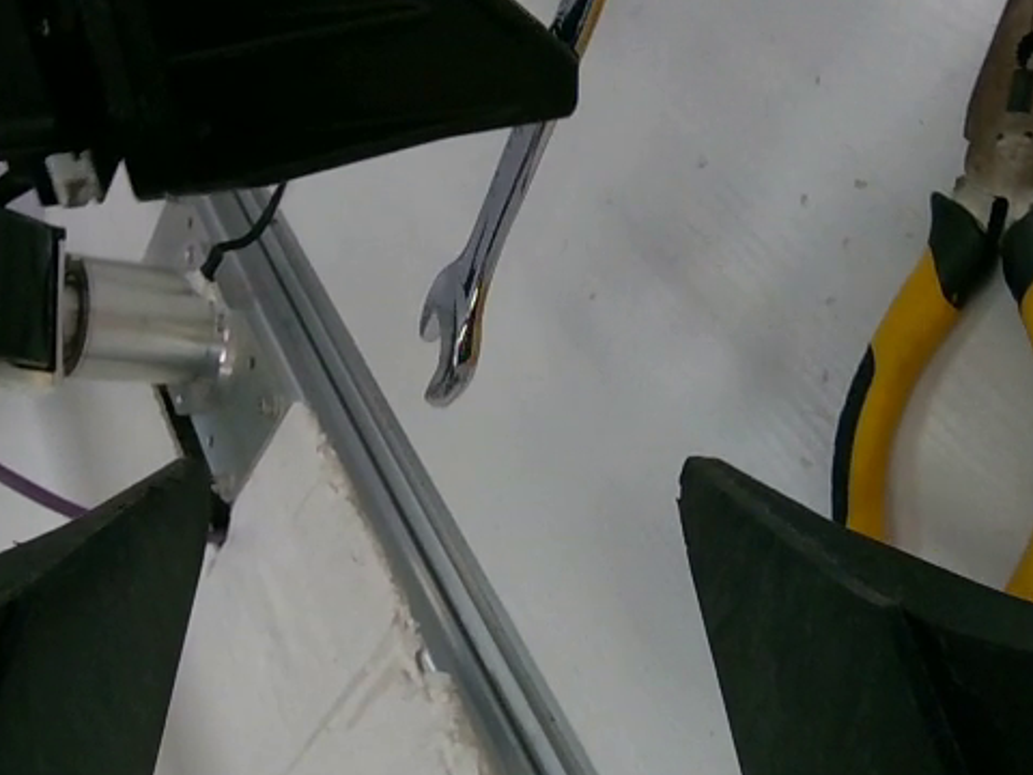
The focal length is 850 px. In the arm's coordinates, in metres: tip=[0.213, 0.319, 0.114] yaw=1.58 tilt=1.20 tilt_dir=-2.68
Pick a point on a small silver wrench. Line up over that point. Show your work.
Small silver wrench: at (453, 311)
Going straight down, the gripper lands at: (789, 477)
Error right in the picture ≈ -0.042 m
Error up in the picture ≈ 0.042 m
Picture right, in the arm's axes = (cos(yaw), sin(yaw)) = (cos(1.58), sin(1.58)) = (-0.009, 1.000)
Picture up, in the arm's axes = (-sin(yaw), cos(yaw)) = (-1.000, -0.009)
Move = error right * picture right + error up * picture up = -0.042 * (-0.009, 1.000) + 0.042 * (-1.000, -0.009) = (-0.042, -0.042) m
Goal = tip + move = (0.213, 0.319) + (-0.042, -0.042) = (0.171, 0.277) m
Distance to move = sqrt((-0.042)^2 + (-0.042)^2) = 0.059 m
Lined up to begin with (within 0.02 m)? 0.059 >= 0.02, so no
